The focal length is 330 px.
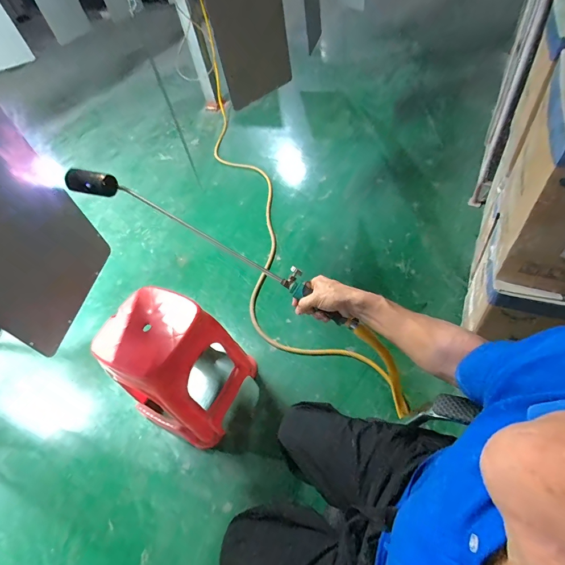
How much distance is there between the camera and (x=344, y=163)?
2.058m

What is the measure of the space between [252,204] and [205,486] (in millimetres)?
1452

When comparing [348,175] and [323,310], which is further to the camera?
[348,175]

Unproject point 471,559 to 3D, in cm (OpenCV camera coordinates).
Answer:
(14.0, 20.5, 24.2)

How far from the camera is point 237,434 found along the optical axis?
1163 millimetres

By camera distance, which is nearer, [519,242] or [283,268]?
[519,242]

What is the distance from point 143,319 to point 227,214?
1.123 m

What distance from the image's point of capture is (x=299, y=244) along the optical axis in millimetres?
1680

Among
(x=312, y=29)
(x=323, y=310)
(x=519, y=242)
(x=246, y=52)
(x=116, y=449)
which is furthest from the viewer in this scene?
(x=312, y=29)

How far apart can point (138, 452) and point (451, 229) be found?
1.674 meters

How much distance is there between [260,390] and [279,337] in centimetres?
24.1

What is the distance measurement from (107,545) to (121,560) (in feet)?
0.242

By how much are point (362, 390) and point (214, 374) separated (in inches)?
23.59

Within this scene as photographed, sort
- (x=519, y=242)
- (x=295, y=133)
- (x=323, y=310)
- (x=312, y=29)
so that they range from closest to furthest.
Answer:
(x=323, y=310) < (x=519, y=242) < (x=312, y=29) < (x=295, y=133)

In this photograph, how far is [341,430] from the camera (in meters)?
0.679

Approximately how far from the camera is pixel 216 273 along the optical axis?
5.523 ft

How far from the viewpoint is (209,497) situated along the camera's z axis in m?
1.065

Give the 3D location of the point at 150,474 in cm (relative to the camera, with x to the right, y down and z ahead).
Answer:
(-46.1, 67.0, 114.2)

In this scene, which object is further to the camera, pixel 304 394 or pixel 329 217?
pixel 329 217

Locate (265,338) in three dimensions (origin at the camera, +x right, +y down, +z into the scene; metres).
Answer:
(-0.070, 0.233, 1.363)

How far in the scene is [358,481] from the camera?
58.3cm

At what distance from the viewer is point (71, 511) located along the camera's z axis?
1115mm

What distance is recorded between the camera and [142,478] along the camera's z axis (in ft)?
3.742
